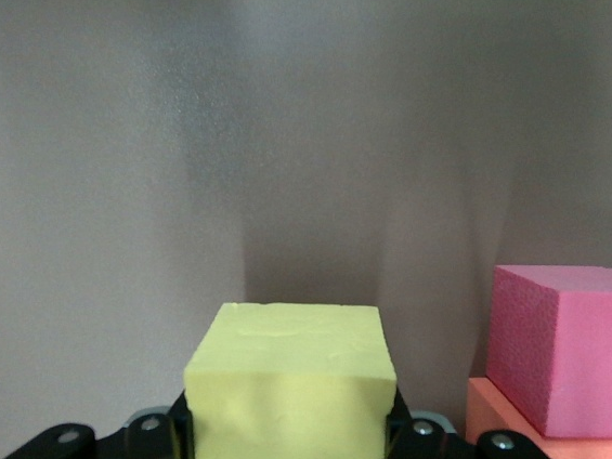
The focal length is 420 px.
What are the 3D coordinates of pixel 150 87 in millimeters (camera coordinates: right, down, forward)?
(-72, -66, 198)

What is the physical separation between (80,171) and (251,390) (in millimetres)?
140

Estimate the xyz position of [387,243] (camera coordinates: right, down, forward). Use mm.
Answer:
(41, 7, 210)

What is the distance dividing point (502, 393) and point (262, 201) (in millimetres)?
149

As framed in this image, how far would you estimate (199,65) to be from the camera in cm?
19.8

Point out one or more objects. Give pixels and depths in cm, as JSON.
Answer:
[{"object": "pink block", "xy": [577, 346], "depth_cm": 15.7}, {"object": "yellow block", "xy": [288, 394], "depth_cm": 12.1}]

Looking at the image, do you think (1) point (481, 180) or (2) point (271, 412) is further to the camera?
(1) point (481, 180)

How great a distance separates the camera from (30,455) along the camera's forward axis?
0.10m

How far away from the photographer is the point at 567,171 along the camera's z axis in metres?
0.21

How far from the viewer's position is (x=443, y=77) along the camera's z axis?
0.20 meters

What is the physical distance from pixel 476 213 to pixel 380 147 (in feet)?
0.20

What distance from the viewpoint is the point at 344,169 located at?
20.5 centimetres

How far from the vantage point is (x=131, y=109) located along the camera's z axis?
0.20 meters

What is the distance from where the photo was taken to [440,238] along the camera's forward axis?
0.21m

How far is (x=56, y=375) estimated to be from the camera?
0.21 metres

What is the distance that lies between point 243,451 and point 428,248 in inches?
5.16

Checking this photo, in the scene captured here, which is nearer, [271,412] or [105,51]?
[271,412]
